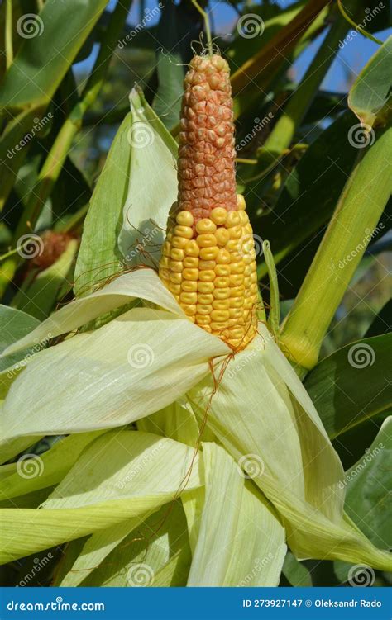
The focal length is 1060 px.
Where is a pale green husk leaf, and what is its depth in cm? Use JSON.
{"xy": [235, 529], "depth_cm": 51.2}
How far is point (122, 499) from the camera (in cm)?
49.7
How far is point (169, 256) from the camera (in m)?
0.527
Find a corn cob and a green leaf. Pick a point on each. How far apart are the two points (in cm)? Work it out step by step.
Corn cob: at (211, 213), depth ≈ 51.5 cm
Green leaf: at (105, 216), depth ≈ 58.9 cm
Gap across the image ≈ 5.8 cm
Depth gap = 58.9 − 51.5 = 7.4 cm
Total distance = √(gap across the image² + depth gap²) = √(5.8² + 7.4²) = 9.4 cm
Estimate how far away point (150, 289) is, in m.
0.516
